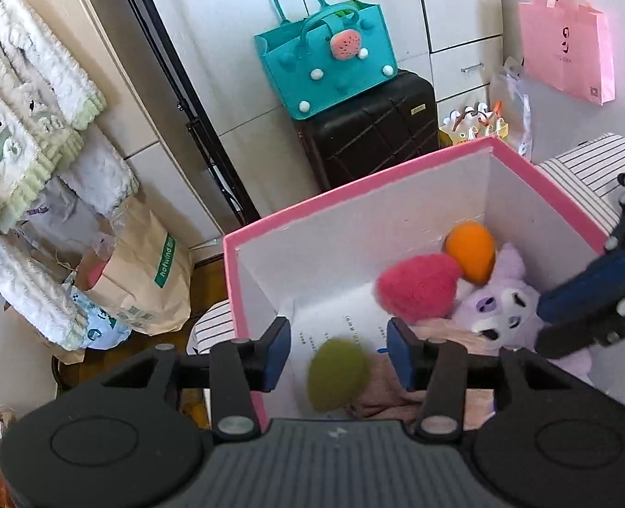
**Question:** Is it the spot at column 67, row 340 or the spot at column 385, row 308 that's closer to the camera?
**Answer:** spot at column 385, row 308

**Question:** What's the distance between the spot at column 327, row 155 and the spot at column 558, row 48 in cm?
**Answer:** 74.1

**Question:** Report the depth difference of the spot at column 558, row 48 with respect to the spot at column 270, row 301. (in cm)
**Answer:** 37.6

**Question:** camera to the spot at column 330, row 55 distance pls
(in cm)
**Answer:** 66.8

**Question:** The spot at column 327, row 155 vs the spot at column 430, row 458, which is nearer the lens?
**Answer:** spot at column 430, row 458

